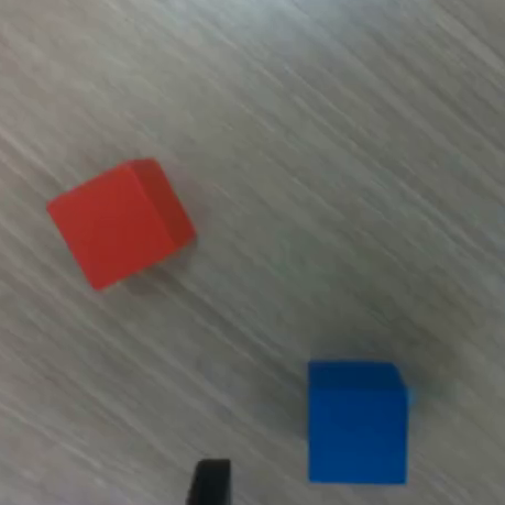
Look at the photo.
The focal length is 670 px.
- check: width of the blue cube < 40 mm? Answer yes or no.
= yes
